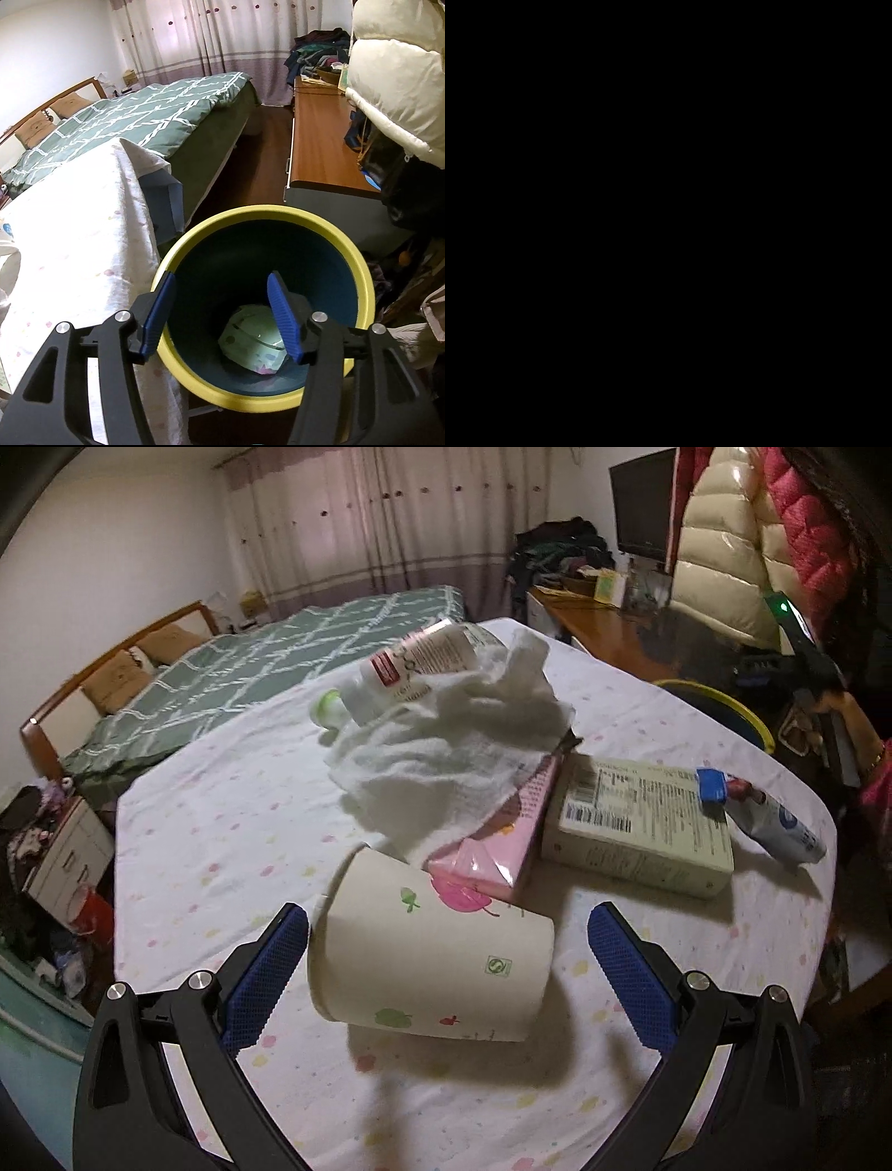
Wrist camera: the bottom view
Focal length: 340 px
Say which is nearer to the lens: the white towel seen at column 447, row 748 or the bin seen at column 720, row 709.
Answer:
the white towel
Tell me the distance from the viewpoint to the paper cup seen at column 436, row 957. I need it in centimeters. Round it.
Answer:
~11cm
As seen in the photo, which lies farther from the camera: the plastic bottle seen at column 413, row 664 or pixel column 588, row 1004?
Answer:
the plastic bottle seen at column 413, row 664
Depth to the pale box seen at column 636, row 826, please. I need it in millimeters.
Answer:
~165mm
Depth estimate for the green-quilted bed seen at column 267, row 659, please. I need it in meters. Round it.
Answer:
~1.28m
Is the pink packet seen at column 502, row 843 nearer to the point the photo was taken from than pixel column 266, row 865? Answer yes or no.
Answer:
yes
